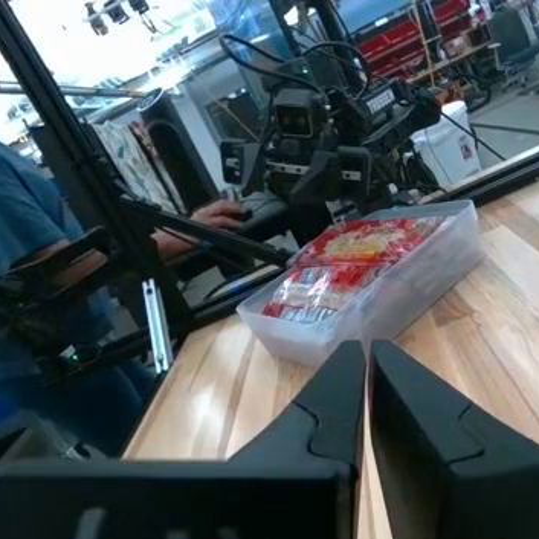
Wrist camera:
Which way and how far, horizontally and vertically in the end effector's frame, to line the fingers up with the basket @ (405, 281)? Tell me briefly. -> Move 0.081 metres to the right and 0.129 metres down.
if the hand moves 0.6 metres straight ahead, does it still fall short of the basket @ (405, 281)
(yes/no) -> no
